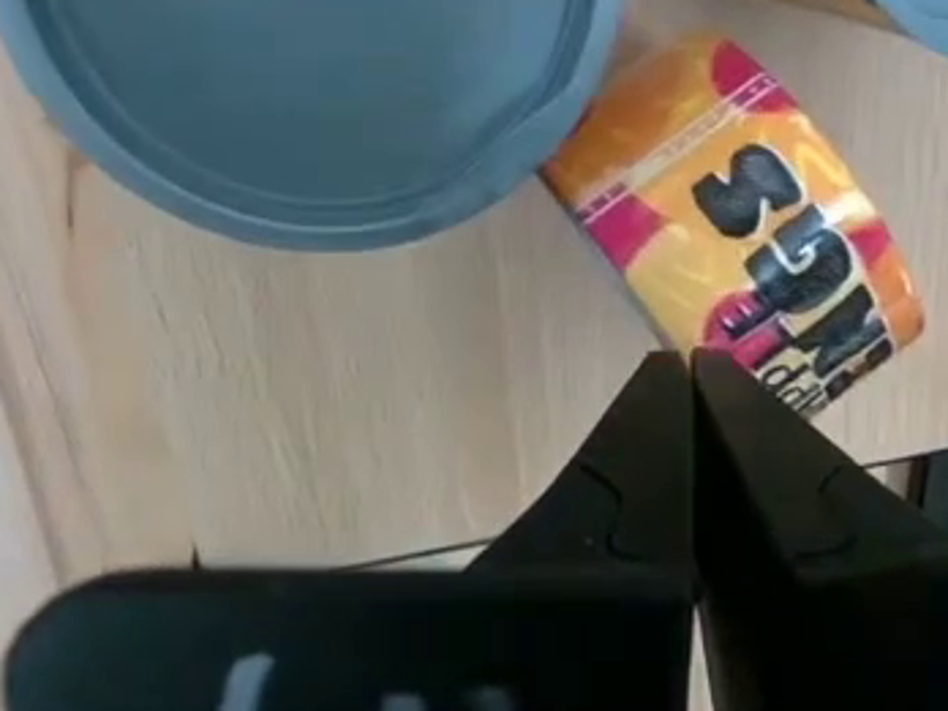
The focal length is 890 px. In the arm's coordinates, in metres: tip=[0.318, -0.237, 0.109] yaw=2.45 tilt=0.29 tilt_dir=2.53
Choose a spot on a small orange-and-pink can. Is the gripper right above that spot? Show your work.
Small orange-and-pink can: at (698, 172)
Where the gripper would land: (546, 224)
Offset right in the picture ≈ 0.006 m
Offset up in the picture ≈ 0.024 m
Picture right, in the arm's axes = (cos(yaw), sin(yaw)) = (cos(2.45), sin(2.45)) = (-0.770, 0.638)
Picture up, in the arm's axes = (-sin(yaw), cos(yaw)) = (-0.638, -0.770)
Move = offset right * picture right + offset up * picture up = 0.006 * (-0.770, 0.638) + 0.024 * (-0.638, -0.770) = (-0.020, -0.015) m
Goal = tip + move = (0.318, -0.237) + (-0.020, -0.015) = (0.298, -0.252) m
Length of the move = sqrt((-0.020)^2 + (-0.015)^2) = 0.025 m
Lined up (within 0.02 m)? 0.025 >= 0.02, so no
